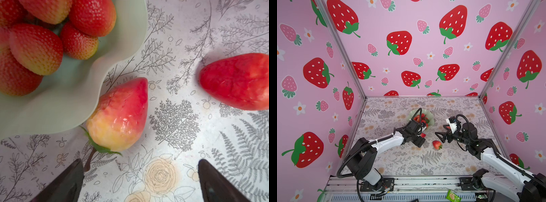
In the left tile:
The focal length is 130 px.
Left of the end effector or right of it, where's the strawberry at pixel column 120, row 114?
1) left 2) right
1
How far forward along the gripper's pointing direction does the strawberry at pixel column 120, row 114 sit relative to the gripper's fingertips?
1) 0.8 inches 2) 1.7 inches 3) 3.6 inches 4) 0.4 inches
1
